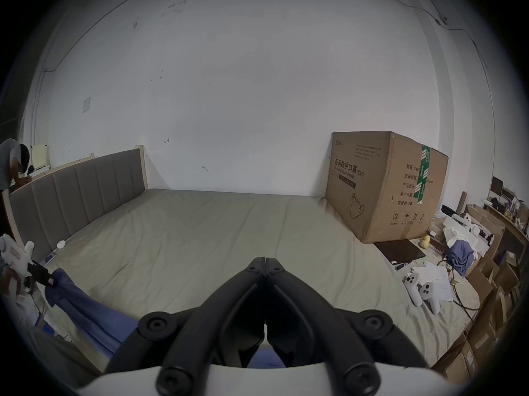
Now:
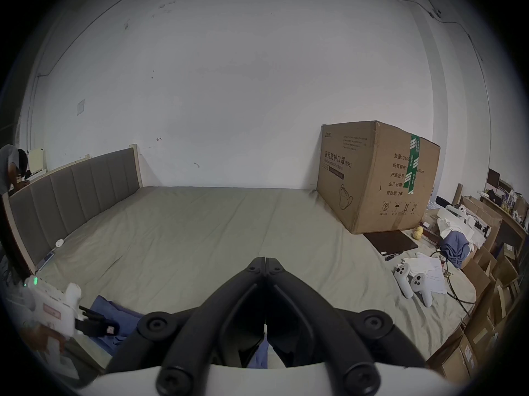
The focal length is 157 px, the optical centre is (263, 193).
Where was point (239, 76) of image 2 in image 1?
[251, 80]
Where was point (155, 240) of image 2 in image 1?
[164, 247]
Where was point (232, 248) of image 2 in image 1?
[246, 257]
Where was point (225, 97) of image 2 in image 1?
[236, 101]
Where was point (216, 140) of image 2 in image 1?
[226, 144]
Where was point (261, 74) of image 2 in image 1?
[273, 78]
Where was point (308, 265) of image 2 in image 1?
[323, 275]
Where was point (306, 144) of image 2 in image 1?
[316, 151]
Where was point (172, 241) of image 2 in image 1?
[181, 248]
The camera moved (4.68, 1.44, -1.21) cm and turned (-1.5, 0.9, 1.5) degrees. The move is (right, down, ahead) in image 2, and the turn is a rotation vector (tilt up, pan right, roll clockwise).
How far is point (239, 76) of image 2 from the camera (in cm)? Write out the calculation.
In image 1: (251, 80)
Lens distortion: too large to triangulate
Depth by eye ≈ 89.3 cm
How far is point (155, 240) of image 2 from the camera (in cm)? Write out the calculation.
In image 1: (164, 247)
Lens distortion: too large to triangulate
Depth by eye ≈ 51.7 cm
